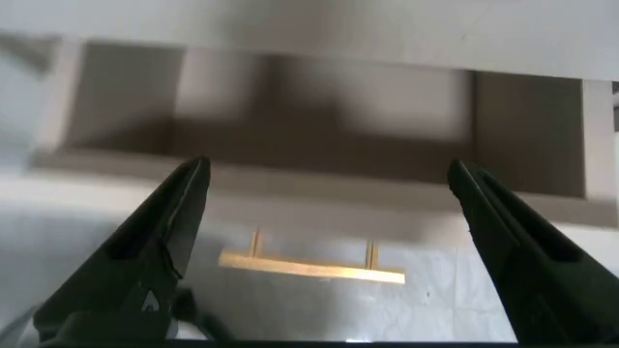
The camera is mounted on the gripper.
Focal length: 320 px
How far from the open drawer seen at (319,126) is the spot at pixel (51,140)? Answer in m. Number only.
0.246
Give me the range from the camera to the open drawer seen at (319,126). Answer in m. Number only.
0.369
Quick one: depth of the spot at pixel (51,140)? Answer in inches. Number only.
8.1
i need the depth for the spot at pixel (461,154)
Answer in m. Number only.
0.354
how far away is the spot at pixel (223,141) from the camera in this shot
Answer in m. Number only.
0.358
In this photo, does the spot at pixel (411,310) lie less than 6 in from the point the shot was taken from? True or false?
False.
